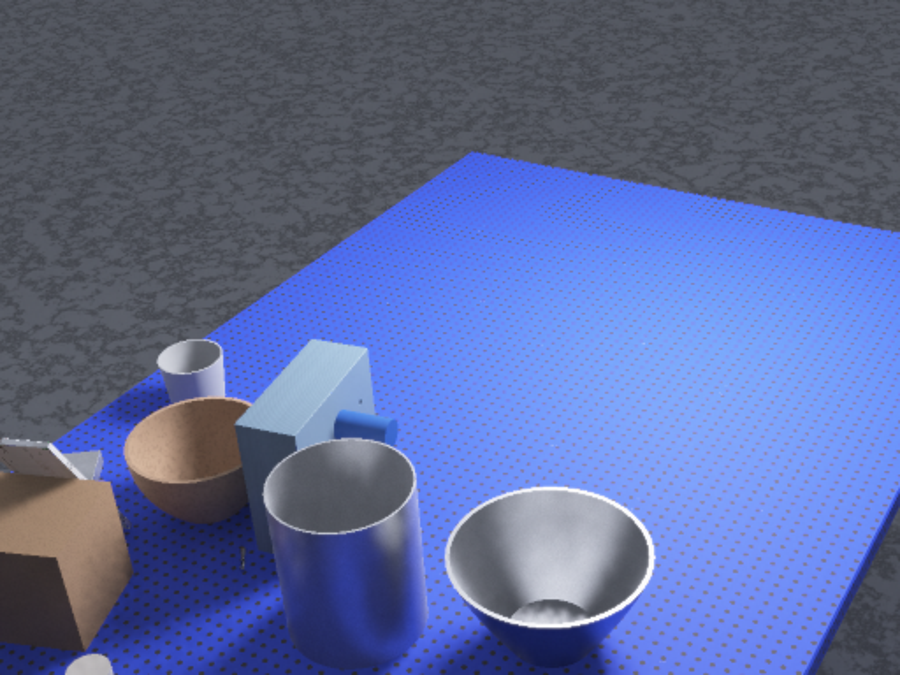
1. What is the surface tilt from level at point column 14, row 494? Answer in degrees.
about 0 degrees
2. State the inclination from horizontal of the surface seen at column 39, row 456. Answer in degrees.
about 62 degrees
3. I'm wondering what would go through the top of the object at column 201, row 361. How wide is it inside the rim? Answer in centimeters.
about 6.7 centimetres
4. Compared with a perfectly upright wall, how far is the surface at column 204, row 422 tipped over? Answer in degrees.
about 15 degrees
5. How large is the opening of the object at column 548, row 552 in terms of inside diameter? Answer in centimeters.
about 16.1 centimetres
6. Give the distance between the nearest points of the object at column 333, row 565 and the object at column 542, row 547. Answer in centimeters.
about 2.3 centimetres
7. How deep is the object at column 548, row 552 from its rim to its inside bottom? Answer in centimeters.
about 8.6 centimetres
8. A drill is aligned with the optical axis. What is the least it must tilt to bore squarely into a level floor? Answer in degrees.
about 59 degrees
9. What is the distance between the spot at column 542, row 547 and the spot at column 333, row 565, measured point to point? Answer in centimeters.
about 20.2 centimetres
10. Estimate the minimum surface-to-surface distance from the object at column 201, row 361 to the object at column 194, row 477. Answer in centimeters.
about 8.4 centimetres
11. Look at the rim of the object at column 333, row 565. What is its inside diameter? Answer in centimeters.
about 12.1 centimetres
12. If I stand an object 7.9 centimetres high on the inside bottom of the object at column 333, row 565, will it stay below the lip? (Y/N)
Y
